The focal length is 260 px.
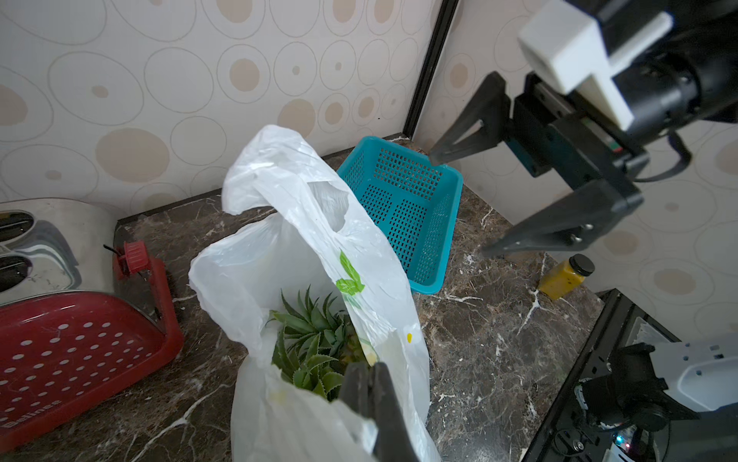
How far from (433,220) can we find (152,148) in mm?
599

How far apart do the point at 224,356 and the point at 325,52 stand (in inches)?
23.68

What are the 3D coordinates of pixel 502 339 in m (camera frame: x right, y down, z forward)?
(0.267, 0.199, 0.504)

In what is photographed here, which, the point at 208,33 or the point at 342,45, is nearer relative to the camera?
the point at 208,33

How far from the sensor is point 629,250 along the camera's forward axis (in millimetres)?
598

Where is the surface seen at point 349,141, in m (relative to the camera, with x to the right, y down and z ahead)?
(-0.053, -0.262, 0.814)

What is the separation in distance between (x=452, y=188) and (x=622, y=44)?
50.4 cm

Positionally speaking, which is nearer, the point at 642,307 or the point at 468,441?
the point at 468,441

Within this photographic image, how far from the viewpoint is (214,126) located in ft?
1.765

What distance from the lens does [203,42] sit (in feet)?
1.442

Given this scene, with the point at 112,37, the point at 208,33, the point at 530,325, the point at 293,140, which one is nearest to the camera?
the point at 293,140

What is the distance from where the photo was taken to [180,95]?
469mm

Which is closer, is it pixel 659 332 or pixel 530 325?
pixel 530 325

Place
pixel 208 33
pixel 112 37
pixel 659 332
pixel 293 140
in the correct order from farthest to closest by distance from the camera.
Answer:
pixel 659 332, pixel 208 33, pixel 112 37, pixel 293 140

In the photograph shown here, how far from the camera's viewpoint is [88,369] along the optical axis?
0.291m

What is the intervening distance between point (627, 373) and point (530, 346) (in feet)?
0.460

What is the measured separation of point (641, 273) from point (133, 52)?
42.21 inches

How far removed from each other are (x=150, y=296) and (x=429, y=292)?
15.94 inches

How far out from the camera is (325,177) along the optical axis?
0.199 metres

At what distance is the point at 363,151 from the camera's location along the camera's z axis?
2.099 ft

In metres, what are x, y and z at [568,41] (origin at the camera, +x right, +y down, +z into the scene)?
(0.093, -0.081, 0.118)

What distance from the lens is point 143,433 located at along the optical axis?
1.083 ft

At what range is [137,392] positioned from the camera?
1.160 ft
